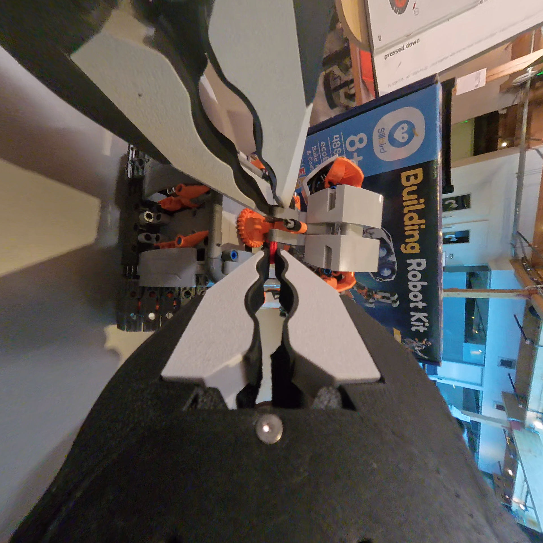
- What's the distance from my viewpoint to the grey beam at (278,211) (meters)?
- About 0.140 meters.
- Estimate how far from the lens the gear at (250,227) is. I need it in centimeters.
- About 15.2 centimeters.
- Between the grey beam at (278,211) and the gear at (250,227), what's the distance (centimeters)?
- About 2.3 centimeters.
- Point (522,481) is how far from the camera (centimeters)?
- About 457.3 centimeters.
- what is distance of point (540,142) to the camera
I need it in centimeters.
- About 471.7 centimeters.
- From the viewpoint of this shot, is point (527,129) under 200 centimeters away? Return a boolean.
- False
